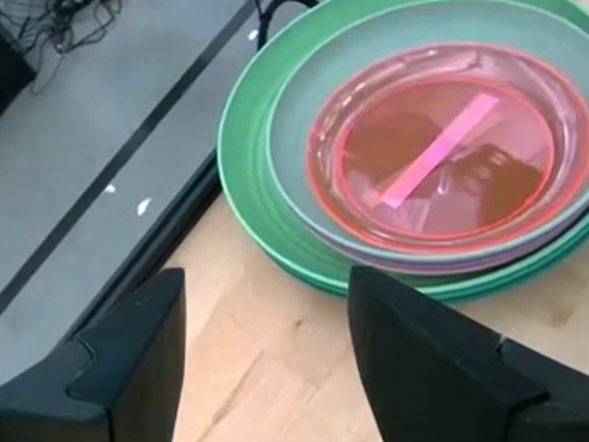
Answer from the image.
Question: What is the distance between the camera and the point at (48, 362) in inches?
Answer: 2.5 inches.

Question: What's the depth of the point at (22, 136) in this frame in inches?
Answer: 81.5 inches.

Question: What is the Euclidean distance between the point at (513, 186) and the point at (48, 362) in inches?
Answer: 11.8 inches.

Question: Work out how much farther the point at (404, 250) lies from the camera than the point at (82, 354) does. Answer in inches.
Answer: 9.6 inches.

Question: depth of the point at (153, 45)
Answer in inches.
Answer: 82.3 inches.

